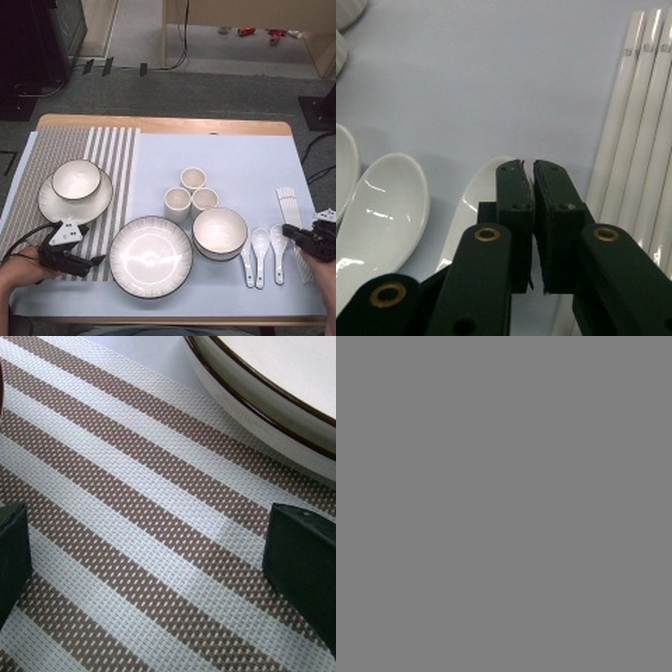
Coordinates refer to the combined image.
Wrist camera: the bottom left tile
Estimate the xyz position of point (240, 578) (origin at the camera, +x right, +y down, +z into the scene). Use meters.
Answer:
(0.023, 0.024, 0.104)

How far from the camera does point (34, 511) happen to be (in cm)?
10.4

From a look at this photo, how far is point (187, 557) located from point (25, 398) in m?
0.099

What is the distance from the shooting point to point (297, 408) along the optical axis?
0.088m

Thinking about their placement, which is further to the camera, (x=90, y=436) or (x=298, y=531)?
(x=90, y=436)

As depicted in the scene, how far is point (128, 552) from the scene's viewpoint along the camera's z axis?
102 mm

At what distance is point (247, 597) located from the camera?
0.101m

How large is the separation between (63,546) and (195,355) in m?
0.080

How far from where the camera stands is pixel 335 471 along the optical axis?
9.7cm

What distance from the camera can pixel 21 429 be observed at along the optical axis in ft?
0.395

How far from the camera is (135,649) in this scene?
0.291ft

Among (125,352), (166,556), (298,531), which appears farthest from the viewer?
(125,352)

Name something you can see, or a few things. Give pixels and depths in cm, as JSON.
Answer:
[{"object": "striped placemat", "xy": [139, 476], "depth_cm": 11.7}]

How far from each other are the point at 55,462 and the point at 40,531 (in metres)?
0.029

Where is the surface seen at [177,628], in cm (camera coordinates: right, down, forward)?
(0.2, 3.8, 9.3)

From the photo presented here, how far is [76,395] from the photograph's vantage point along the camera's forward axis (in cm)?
13.3

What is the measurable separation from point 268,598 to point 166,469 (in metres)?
0.057

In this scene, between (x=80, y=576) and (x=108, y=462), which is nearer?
(x=80, y=576)
